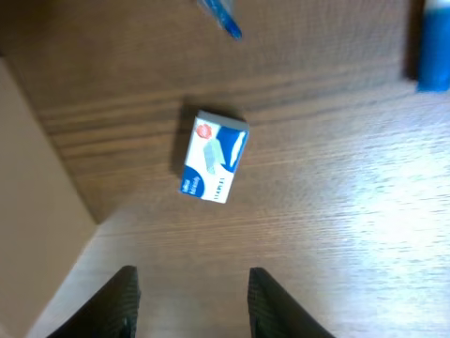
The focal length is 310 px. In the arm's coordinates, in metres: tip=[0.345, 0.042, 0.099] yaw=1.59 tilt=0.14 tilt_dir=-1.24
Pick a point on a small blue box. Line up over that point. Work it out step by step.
Small blue box: at (220, 132)
Spot straight below the gripper: (215, 156)
Error right in the picture ≈ 0.002 m
Error up in the picture ≈ 0.015 m
Picture right, in the arm's axes = (cos(yaw), sin(yaw)) = (cos(1.59), sin(1.59)) = (-0.019, 1.000)
Picture up, in the arm's axes = (-sin(yaw), cos(yaw)) = (-1.000, -0.019)
Move = error right × picture right + error up × picture up = 0.002 × (-0.019, 1.000) + 0.015 × (-1.000, -0.019) = (-0.015, 0.002) m
New position = tip + move = (0.345, 0.042) + (-0.015, 0.002) = (0.330, 0.044) m
Distance to move = √((-0.015)² + 0.002²) = 0.015 m
Lined up already (within 0.02 m)? 0.015 < 0.02, so yes
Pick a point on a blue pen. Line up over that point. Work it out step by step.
Blue pen: at (439, 40)
Spot straight below the gripper: (215, 156)
Error right in the picture ≈ 0.100 m
Error up in the picture ≈ 0.064 m
Picture right, in the arm's axes = (cos(yaw), sin(yaw)) = (cos(1.59), sin(1.59)) = (-0.019, 1.000)
Picture up, in the arm's axes = (-sin(yaw), cos(yaw)) = (-1.000, -0.019)
Move = error right × picture right + error up × picture up = 0.100 × (-0.019, 1.000) + 0.064 × (-1.000, -0.019) = (-0.066, 0.099) m
New position = tip + move = (0.345, 0.042) + (-0.066, 0.099) = (0.279, 0.141) m
Distance to move = √((-0.066)² + 0.099²) = 0.119 m
Lined up already (within 0.02 m)? 0.119 ≥ 0.02, so no
